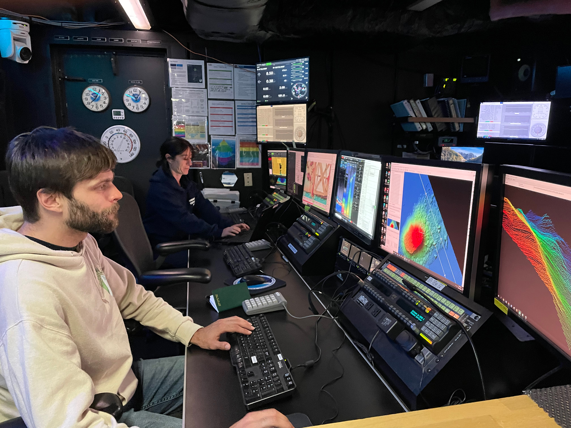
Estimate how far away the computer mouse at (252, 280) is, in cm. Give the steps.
Endpoints: (239, 282), (264, 278)
Real size ≈ 12.1 cm
Apparent size = sqrt((264 - 239)^2 + (282 - 278)^2) = 25 px
Focal length ≈ 350 px
Distance = focal length * real size / apparent size = 350 * 12.1 / 25 = 169.4 cm
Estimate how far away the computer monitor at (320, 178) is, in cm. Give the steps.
Endpoints: (336, 151), (326, 213)
Real size ≈ 36.3 cm
Apparent size = sqrt((336 - 326)^2 + (213 - 151)^2) = 63 px
Distance = focal length * real size / apparent size = 350 * 36.3 / 63 = 201.7 cm
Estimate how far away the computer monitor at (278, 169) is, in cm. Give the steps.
Endpoints: (277, 150), (276, 188)
Real size ≈ 34.4 cm
Apparent size = sqrt((277 - 276)^2 + (188 - 150)^2) = 38 px
Distance = focal length * real size / apparent size = 350 * 34.4 / 38 = 316.8 cm
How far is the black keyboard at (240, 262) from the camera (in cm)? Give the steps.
Endpoints: (232, 271), (259, 259)
Real size ≈ 16.2 cm
Apparent size = sqrt((259 - 232)^2 + (271 - 259)^2) = 30 px
Distance = focal length * real size / apparent size = 350 * 16.2 / 30 = 189.0 cm
